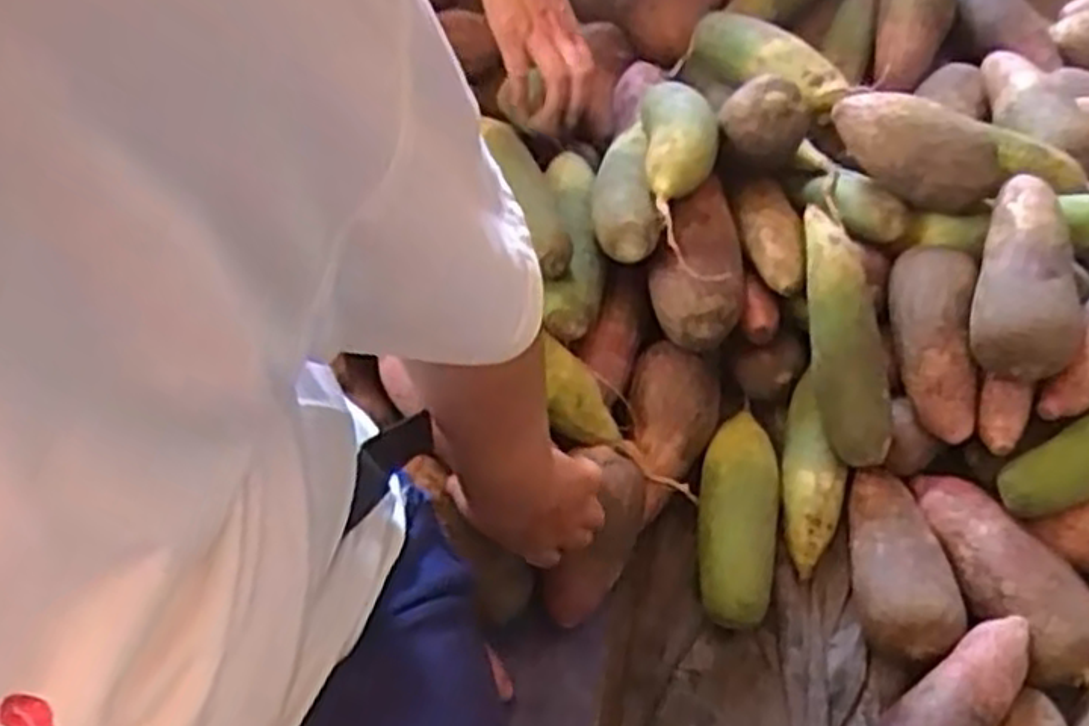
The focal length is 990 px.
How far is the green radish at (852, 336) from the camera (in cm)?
79.6
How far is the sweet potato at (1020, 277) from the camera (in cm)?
75.0
